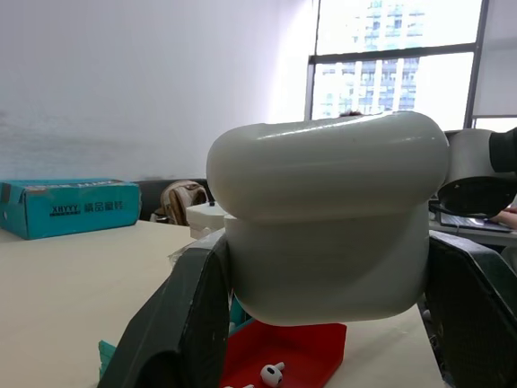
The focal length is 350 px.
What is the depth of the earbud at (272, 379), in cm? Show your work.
Physical size ~ 1.7 cm
Endpoints: (272, 365), (272, 387)
Size in the image = 387 - 365 = 22 px
Depth = focal length * physical size / size in the image = 350 * 1.7 / 22 = 27.0 cm
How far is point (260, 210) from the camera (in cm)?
8.0
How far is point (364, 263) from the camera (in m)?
0.086
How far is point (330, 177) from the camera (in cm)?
7.4
